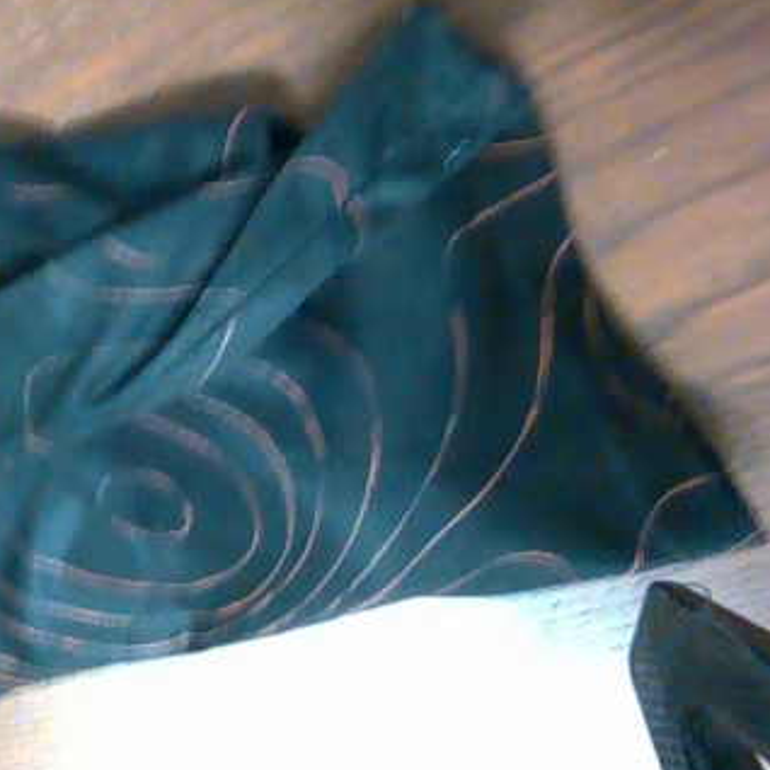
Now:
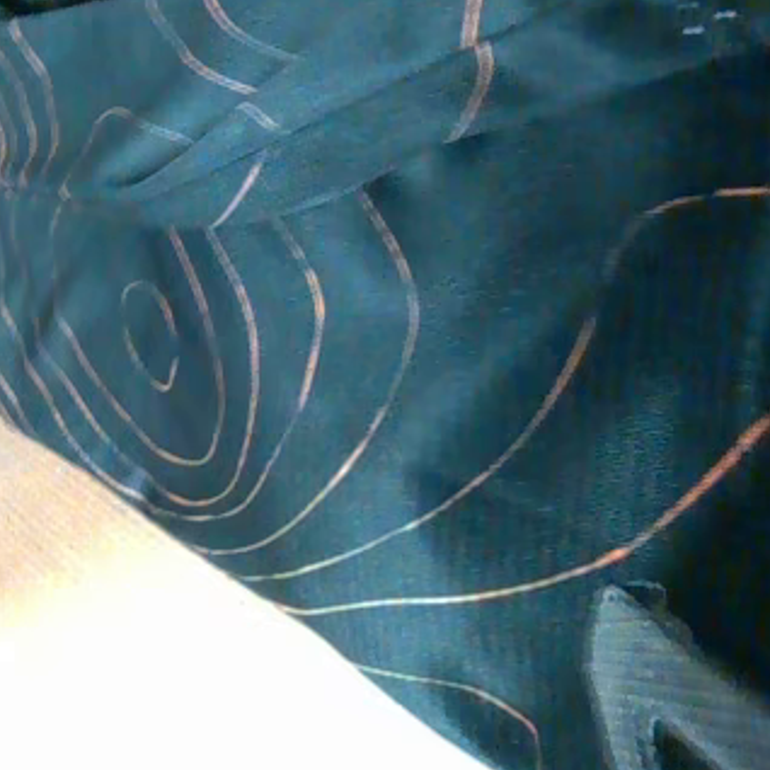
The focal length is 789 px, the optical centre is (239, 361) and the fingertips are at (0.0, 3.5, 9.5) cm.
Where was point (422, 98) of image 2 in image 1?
[329, 241]
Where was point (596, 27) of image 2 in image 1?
[408, 170]
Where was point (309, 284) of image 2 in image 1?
[281, 384]
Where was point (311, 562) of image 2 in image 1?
[375, 555]
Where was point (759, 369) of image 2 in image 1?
[529, 291]
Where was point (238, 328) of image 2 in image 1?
[242, 442]
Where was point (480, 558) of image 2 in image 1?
[474, 467]
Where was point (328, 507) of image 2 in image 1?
[372, 505]
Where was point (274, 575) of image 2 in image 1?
[350, 586]
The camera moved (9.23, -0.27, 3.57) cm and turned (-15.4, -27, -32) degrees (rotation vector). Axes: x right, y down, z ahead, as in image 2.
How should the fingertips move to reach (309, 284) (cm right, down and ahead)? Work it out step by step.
Same point in image 1: (281, 384)
Lens distortion: small
Corrected for the turn = (281, 384) rotated by (15.4, 27, 32) degrees = (723, 302)
Parallax in x = 723 − 309 = 414 px
Pixels from centre = 723 − 239 = 484 px
Depth = (focal length × move right − pixels from centre × move ahead) ÷ parallax = (789 × 9.23 − 484 × 3.57) ÷ 414 = (7282.47 − 1727.88) ÷ 414 = 5554.59 ÷ 414 = 13.4 cm
Right of the camera = (x − centre x) × depth ÷ focal length = (309 − 239) × 13.4 ÷ 789 = 1.2 cm
Down from the camera = (y − centre y) × depth ÷ focal length = (284 − 361) × 13.4 ÷ 789 = -1.3 cm
From the fingertips = (right, down, depth) − fingertips = (1.2, -1.3, 13.4) − (0.0, 3.5, 9.5) = (1.2, -4.8, 3.9) cm
Between the fingers? no
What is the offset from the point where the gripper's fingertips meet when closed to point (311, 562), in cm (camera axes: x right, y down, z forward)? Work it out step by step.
Same point in image 1: (375, 555)
Lens distortion: small
Corrected for the turn = (375, 555) rotated by (15.4, 27, 32) degrees = (697, 521)
Parallax in x = 697 − 311 = 386 px
Pixels from centre = 697 − 239 = 458 px
Depth = (focal length × move right − pixels from centre × move ahead) ÷ parallax = (789 × 9.23 − 458 × 3.57) ÷ 386 = (7282.47 − 1635.06) ÷ 386 = 5647.41 ÷ 386 = 14.6 cm
Right of the camera = (x − centre x) × depth ÷ focal length = (311 − 239) × 14.6 ÷ 789 = 1.3 cm
Down from the camera = (y − centre y) × depth ÷ focal length = (562 − 361) × 14.6 ÷ 789 = 3.7 cm
From the fingertips = (right, down, depth) − fingertips = (1.3, 3.7, 14.6) − (0.0, 3.5, 9.5) = (1.3, 0.2, 5.1) cm
Between the fingers? no
